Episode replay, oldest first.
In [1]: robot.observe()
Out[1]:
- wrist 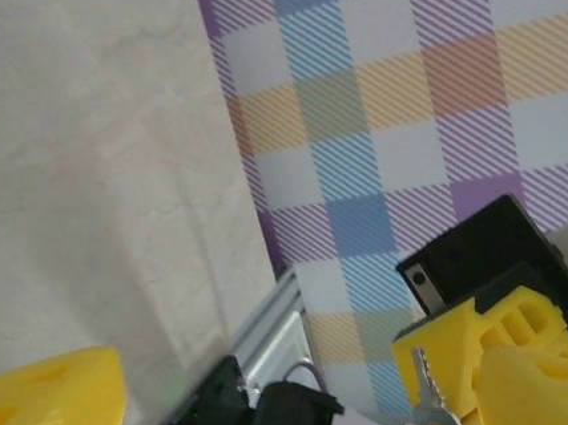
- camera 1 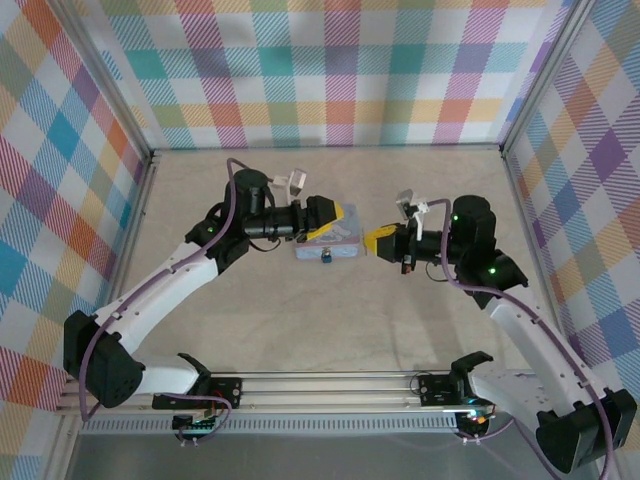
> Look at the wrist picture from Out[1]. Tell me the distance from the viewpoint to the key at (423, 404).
approximately 14.9 centimeters
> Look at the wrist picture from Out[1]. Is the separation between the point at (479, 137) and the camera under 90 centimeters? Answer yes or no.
yes
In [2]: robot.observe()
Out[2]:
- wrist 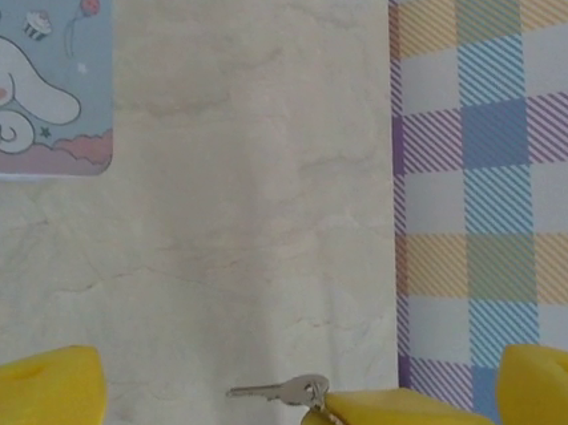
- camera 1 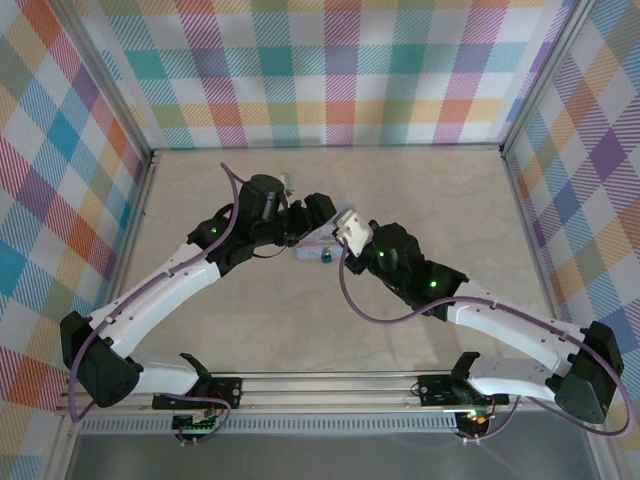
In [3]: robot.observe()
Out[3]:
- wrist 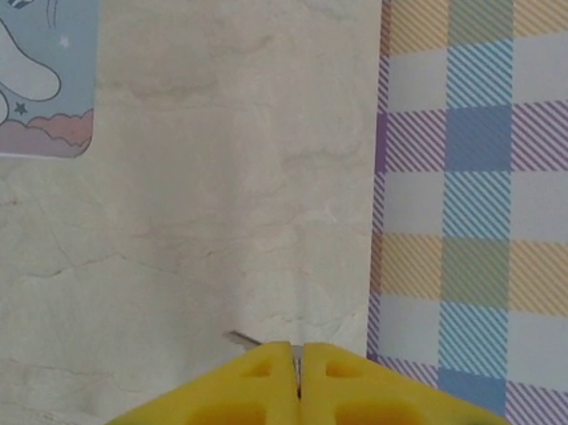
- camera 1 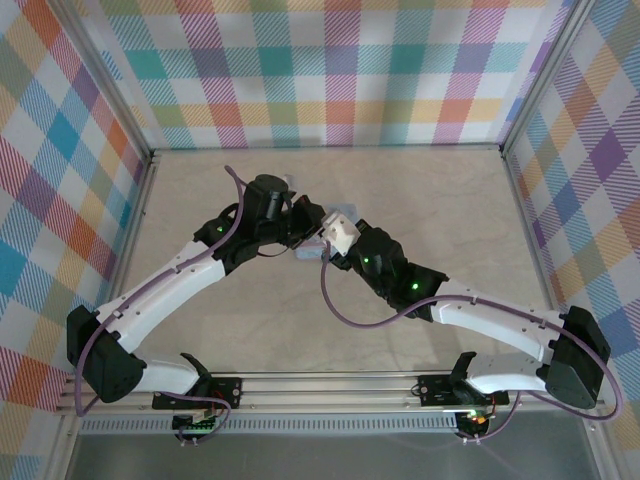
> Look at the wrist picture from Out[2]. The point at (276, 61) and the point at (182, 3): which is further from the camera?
the point at (276, 61)
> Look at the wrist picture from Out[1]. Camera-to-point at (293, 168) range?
approximately 75.4 centimeters
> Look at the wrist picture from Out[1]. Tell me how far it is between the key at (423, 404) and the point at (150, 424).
approximately 40.2 centimeters
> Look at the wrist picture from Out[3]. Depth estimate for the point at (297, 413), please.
approximately 6.8 centimeters
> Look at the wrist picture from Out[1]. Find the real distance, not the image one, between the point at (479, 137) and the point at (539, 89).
approximately 8.9 centimeters
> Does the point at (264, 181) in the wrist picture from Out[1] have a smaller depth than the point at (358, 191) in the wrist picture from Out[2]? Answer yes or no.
no
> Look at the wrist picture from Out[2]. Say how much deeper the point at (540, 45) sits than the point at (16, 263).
approximately 32.6 centimeters
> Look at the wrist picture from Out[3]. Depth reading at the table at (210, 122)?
approximately 44.9 centimeters
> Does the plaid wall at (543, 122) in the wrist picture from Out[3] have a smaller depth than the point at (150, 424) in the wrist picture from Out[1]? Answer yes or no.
no
